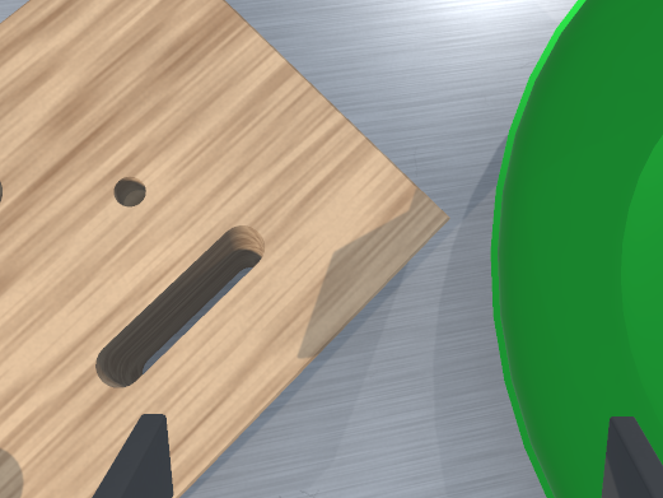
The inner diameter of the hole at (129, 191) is 0.6 cm.
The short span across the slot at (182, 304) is 0.8 cm.
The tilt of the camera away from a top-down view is 11 deg.
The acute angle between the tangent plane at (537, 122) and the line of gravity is 53 deg.
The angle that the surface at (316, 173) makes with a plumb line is 90 deg.
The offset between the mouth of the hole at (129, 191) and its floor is 1.0 cm.
